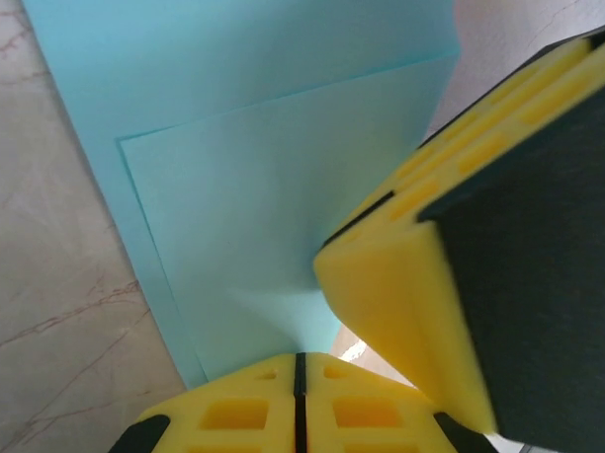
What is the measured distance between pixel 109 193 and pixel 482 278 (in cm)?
5.8

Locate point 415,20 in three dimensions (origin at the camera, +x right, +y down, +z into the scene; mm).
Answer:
(29, -53, 98)

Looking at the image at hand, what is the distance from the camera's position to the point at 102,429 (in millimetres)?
70

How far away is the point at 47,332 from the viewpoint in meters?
0.062

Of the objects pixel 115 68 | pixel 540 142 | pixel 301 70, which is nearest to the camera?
pixel 540 142

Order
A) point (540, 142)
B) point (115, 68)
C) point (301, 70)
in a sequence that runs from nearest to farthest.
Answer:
point (540, 142) < point (115, 68) < point (301, 70)

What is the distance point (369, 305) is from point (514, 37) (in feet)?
0.363

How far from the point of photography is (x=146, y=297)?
0.071 m

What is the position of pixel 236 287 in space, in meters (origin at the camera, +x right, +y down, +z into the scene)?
(-0.014, 0.013, 0.082)

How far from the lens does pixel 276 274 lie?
0.087 metres

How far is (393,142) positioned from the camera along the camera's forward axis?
0.101 metres

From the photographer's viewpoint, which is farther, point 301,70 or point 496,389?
point 301,70

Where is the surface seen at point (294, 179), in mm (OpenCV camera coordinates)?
(-2, -10, 86)

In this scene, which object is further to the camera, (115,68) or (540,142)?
(115,68)

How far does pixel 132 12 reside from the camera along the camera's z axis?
0.062 meters

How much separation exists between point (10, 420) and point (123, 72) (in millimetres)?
59

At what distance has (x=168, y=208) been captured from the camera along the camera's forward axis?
0.070 m

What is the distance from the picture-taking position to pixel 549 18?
135 millimetres

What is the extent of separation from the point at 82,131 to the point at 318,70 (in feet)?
0.161

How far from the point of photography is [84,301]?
2.54 inches

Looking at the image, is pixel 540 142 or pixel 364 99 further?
pixel 364 99

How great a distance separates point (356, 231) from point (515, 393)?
0.115 feet

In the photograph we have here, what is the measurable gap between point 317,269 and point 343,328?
0.028 metres
